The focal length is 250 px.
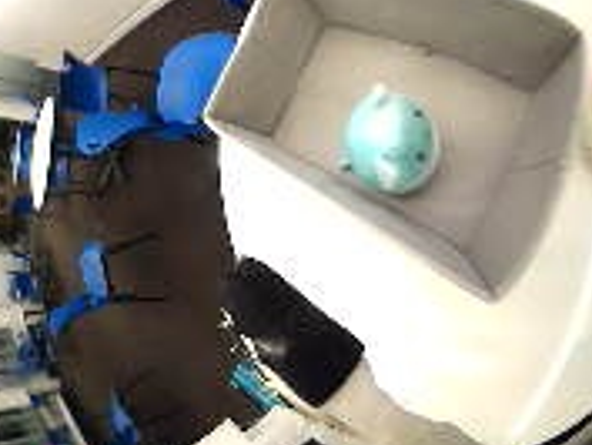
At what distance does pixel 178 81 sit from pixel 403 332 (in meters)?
1.15

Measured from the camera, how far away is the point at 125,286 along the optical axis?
2.05 meters

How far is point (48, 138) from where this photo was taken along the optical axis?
43.69 inches

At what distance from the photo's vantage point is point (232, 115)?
0.936 feet

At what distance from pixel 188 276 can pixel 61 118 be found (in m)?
3.30

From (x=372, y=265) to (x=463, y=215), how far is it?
133mm

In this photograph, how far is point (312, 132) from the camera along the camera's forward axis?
357 millimetres

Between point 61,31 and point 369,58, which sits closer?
point 369,58

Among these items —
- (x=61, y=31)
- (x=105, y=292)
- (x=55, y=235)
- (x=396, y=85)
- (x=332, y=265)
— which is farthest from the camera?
(x=55, y=235)

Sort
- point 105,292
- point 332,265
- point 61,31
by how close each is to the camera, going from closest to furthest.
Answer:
1. point 332,265
2. point 105,292
3. point 61,31

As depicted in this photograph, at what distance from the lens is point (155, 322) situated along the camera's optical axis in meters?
1.88

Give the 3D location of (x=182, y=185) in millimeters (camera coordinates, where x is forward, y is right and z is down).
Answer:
(1640, -800, -242)

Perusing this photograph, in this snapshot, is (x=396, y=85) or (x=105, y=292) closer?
(x=396, y=85)

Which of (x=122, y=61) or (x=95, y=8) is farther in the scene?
(x=122, y=61)

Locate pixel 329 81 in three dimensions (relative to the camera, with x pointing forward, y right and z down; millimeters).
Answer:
(334, 57, -202)

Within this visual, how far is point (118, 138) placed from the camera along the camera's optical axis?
565mm

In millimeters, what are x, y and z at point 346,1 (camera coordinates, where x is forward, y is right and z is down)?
(240, 79, -267)

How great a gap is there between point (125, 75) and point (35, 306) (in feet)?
15.70

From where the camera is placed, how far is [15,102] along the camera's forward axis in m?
2.34

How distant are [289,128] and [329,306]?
0.905ft

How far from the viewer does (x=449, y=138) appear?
11.10 inches

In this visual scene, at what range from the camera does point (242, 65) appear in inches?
9.71

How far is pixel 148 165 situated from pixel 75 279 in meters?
2.48
